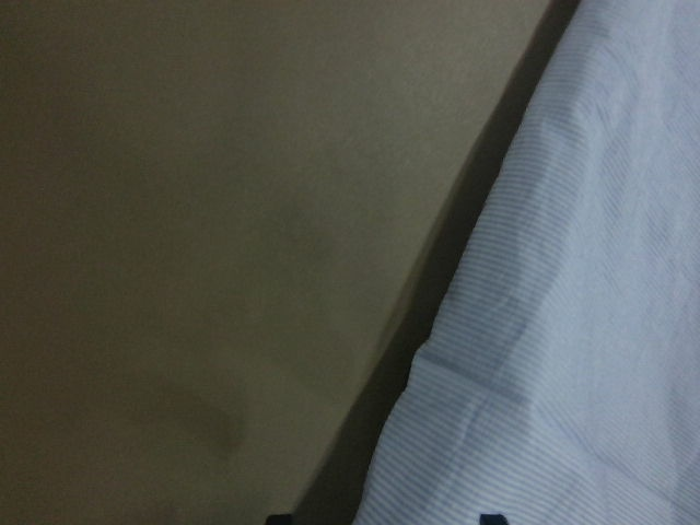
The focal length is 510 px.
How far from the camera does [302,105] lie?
0.572 ft

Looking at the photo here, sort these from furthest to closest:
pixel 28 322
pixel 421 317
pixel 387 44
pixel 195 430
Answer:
pixel 421 317
pixel 387 44
pixel 195 430
pixel 28 322

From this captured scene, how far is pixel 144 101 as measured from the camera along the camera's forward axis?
15.0 cm

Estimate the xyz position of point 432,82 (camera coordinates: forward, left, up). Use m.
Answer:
(0.200, -0.032, 0.072)

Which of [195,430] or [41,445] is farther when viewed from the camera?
[195,430]

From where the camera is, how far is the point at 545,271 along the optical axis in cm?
19.7

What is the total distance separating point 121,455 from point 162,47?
12.5cm

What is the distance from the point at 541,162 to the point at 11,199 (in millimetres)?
187

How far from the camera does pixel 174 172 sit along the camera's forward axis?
0.156 meters

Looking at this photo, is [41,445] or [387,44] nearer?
[41,445]

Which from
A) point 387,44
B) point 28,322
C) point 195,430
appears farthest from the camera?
point 387,44

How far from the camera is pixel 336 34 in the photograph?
6.99 inches

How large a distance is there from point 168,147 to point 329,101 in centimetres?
5.8

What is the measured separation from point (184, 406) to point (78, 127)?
9.0 cm

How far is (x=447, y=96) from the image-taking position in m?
0.204

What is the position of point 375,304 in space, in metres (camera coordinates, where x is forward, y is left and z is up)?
(0.197, -0.010, -0.015)

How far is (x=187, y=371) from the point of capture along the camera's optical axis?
165mm

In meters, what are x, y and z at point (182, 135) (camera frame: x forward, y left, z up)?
(0.156, 0.052, 0.040)

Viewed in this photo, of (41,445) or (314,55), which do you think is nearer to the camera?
(41,445)

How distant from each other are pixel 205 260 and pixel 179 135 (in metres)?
0.040

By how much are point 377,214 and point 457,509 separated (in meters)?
0.107

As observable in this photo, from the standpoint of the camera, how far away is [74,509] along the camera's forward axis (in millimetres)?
152

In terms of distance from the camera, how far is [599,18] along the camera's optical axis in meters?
0.227
